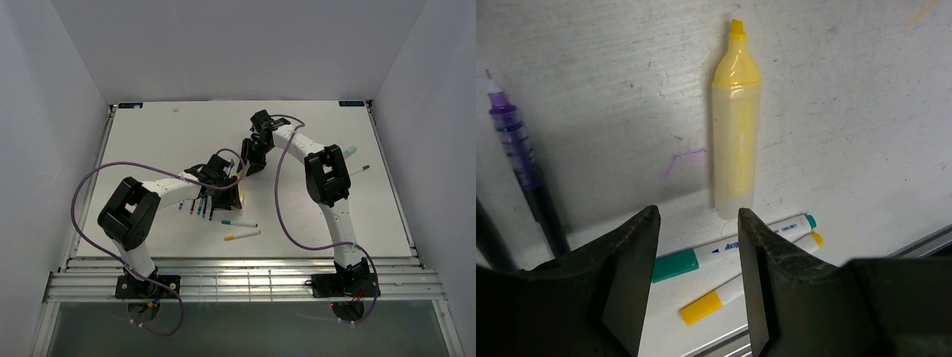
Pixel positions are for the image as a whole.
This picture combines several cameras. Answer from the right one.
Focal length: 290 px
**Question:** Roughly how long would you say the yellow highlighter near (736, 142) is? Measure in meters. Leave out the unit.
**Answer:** 0.102

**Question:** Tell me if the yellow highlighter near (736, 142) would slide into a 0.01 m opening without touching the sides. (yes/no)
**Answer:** no

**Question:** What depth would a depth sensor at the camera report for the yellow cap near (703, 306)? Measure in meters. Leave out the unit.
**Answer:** 0.215

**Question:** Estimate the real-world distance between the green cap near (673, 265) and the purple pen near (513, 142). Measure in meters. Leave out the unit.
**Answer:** 0.110

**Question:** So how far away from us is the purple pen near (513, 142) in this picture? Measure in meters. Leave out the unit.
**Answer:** 0.111

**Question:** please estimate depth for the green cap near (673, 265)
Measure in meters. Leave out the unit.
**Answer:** 0.180

